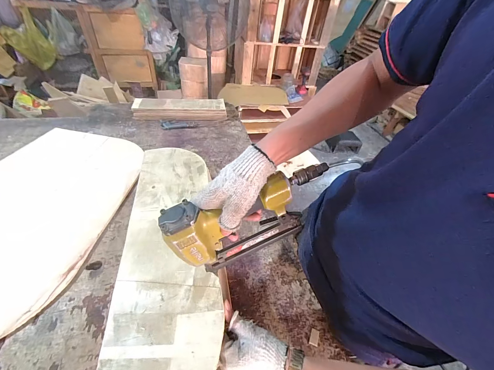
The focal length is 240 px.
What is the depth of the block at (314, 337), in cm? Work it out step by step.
Opposite edges: (315, 329), (313, 345)
Actual size ≈ 3.5 cm
Apparent size = √((315 - 313)² + (345 - 329)²) = 16 px
Distance = focal length × actual size / apparent size = 240 × 3.5 / 16 = 52.5 cm
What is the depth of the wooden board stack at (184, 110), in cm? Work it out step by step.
Opposite edges: (131, 109), (225, 109)
Actual size ≈ 42.4 cm
Apparent size = 225 - 131 = 94 px
Distance = focal length × actual size / apparent size = 240 × 42.4 / 94 = 108.3 cm
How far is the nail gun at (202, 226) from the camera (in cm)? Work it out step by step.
Opposite edges: (158, 220), (328, 169)
Actual size ≈ 31.2 cm
Apparent size = √((328 - 158)² + (220 - 169)²) = 177 px
Distance = focal length × actual size / apparent size = 240 × 31.2 / 177 = 42.3 cm
